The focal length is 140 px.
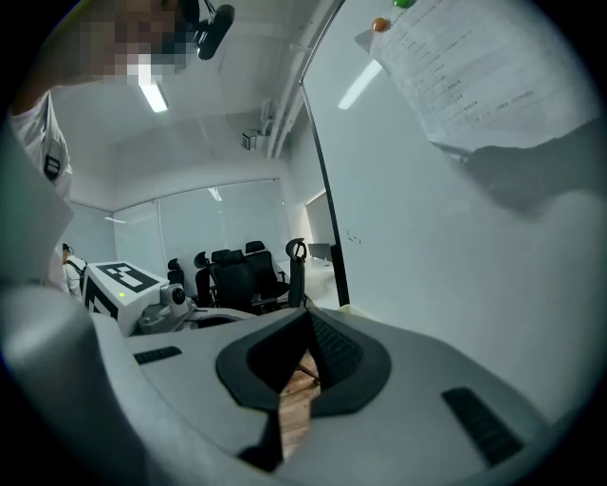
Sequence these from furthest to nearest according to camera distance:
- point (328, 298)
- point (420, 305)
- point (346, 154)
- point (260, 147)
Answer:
point (260, 147) > point (328, 298) > point (346, 154) > point (420, 305)

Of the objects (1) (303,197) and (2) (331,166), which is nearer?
(2) (331,166)

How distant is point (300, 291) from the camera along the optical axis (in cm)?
88.5

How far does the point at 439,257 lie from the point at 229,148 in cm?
298.0

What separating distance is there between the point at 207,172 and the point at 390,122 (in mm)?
2747

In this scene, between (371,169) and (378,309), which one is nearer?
(371,169)

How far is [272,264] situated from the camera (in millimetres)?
2411

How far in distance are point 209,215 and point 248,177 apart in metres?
0.911

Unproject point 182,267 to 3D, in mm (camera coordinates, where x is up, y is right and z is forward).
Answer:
(-398, -2002, 1872)

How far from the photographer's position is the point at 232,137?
6.794 ft

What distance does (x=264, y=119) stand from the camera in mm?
1699

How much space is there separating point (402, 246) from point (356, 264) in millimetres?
133

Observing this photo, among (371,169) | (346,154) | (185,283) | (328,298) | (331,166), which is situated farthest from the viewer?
(185,283)

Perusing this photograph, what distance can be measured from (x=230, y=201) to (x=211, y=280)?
1275 mm

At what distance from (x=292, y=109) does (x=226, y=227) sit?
193.1cm

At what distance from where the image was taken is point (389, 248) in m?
0.215

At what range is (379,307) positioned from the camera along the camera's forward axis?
0.257 meters

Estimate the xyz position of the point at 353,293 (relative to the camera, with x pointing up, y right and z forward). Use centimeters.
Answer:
(-13.0, 11.9, 34.4)

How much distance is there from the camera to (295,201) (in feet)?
8.436

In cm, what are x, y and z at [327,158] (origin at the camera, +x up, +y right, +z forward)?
(20.7, 5.2, 31.8)

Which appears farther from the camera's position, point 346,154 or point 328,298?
point 328,298

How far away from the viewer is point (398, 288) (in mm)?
207

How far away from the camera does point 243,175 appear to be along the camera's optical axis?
2.212m
